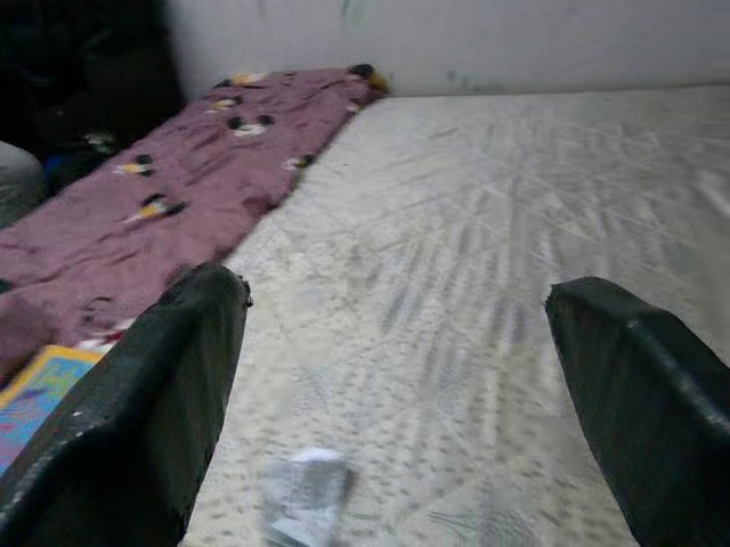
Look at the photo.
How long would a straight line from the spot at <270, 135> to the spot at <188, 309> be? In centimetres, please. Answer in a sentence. As the crow flies, the spot at <270, 135> to the spot at <188, 309> is 122.6cm.
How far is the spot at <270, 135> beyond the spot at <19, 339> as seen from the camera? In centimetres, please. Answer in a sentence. The camera's distance to the spot at <270, 135> is greater than its distance to the spot at <19, 339> by 62.0cm.
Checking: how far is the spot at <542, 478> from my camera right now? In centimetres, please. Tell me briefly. The scene depth at the spot at <542, 478> is 42.2cm.
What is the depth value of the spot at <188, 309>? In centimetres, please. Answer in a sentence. The spot at <188, 309> has a depth from the camera of 7.4cm.
